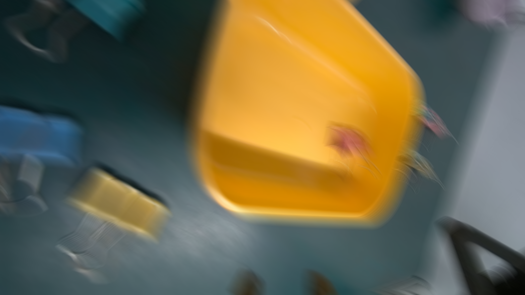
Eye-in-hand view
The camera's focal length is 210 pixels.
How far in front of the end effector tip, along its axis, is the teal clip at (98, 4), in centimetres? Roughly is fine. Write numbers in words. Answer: Eight centimetres
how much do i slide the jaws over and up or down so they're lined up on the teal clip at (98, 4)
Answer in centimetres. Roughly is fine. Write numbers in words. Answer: Left: eleven centimetres, up: eleven centimetres
